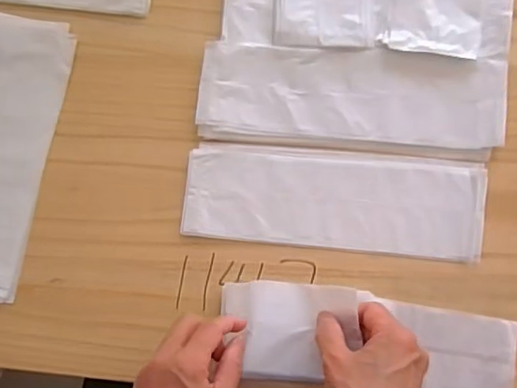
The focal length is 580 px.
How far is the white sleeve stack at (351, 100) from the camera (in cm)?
52.0
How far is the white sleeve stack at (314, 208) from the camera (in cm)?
50.9
